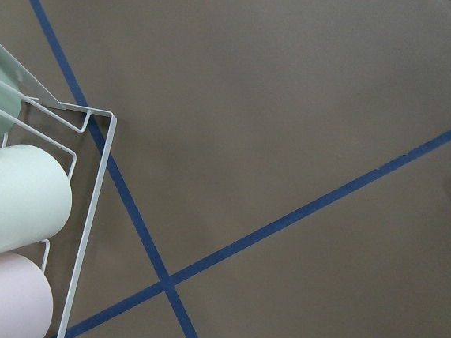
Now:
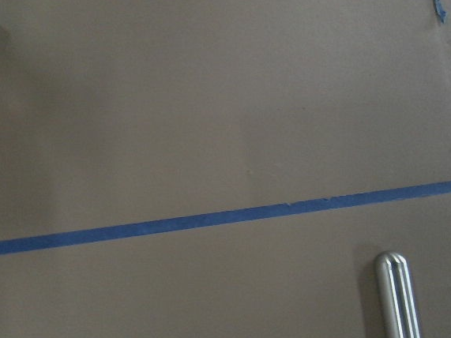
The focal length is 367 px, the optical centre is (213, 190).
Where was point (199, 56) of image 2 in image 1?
[267, 85]
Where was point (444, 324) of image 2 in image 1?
out of view
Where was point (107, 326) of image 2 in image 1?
[281, 304]
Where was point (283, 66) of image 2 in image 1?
[332, 68]
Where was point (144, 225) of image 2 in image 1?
[277, 222]
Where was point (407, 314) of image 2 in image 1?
out of view
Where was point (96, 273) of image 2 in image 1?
[258, 269]
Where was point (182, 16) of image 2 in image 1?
[243, 62]
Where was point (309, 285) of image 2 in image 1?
[418, 224]
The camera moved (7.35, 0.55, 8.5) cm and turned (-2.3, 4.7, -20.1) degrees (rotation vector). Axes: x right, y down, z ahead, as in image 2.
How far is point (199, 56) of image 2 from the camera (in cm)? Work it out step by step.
Match in image 1: (267, 85)
Lens distortion: small
Corrected for the turn = (267, 85) rotated by (2.3, -4.7, 20.1) degrees = (273, 90)
Parallax in x = 273 - 199 = 74 px
Pixels from centre = 273 - 213 = 60 px
Depth = (focal length * move right - pixels from centre * move ahead) / parallax = (367 * 7.35 - 60 * 8.5) / 74 = (2697.45 - 510) / 74 = 2187.45 / 74 = 29.6 cm
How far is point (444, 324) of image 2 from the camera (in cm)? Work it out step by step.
Match in image 1: out of view, so can't triangulate
Depth by eye ~ 29.6 cm
